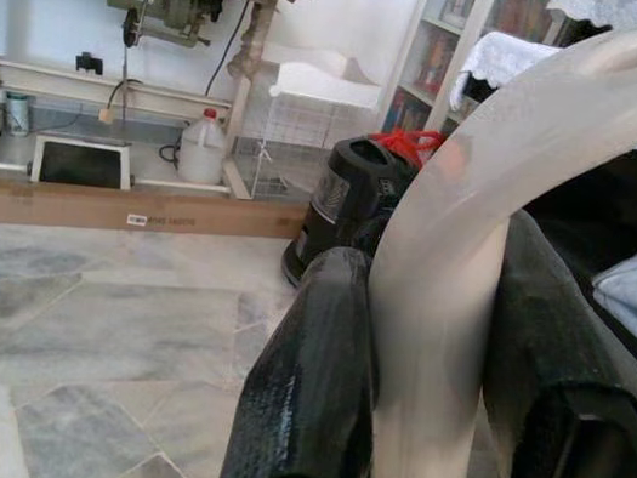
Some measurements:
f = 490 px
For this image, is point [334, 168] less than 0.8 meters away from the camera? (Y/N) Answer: N
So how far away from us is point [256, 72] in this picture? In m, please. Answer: It's roughly 1.579 meters from the lens.
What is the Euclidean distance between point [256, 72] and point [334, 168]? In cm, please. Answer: The distance is about 56.4 centimeters.
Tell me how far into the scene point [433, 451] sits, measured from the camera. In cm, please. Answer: I'd say 8.8 centimeters.
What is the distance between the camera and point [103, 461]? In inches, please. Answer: It's roughly 31.4 inches from the lens.
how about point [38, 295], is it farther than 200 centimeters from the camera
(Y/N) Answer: N
